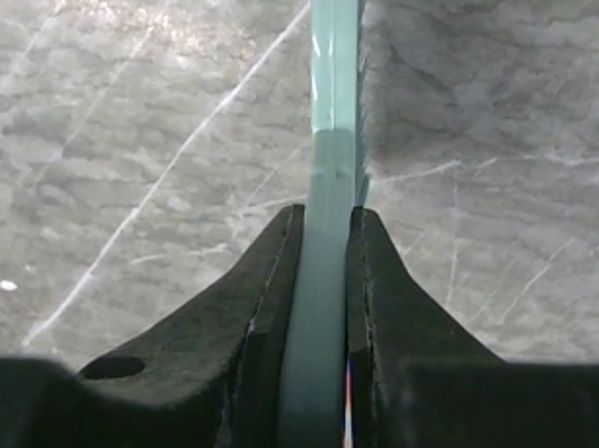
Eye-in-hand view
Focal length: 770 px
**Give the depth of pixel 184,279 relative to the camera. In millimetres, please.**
348

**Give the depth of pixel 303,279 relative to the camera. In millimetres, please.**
111

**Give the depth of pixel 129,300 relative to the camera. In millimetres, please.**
360

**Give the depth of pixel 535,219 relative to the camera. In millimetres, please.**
302

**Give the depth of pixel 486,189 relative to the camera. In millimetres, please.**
301

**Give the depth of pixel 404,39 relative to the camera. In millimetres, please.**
280

